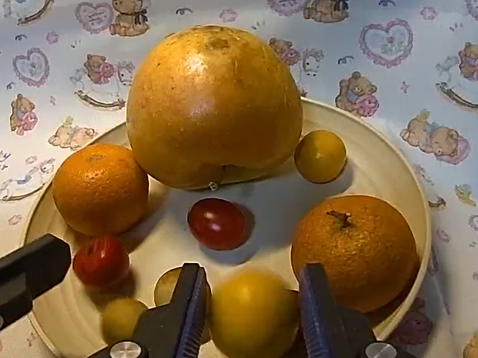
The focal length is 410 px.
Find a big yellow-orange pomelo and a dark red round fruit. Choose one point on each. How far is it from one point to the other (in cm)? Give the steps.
Big yellow-orange pomelo: at (214, 105), depth ~ 15.9 cm
Dark red round fruit: at (219, 224), depth ~ 17.8 cm
Difference across the image ~ 5.0 cm
Depth difference = 17.8 - 15.9 = 1.9 cm
Straight-line distance = sqrt(difference across the image**2 + depth difference**2) = sqrt(5.0**2 + 1.9**2) = 5.3 cm
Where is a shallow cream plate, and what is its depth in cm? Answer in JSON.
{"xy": [412, 188], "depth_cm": 18.2}
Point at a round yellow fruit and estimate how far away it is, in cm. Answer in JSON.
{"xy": [254, 316], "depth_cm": 10.6}
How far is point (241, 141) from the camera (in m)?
0.167
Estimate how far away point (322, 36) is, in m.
0.250
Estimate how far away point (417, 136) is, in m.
0.260
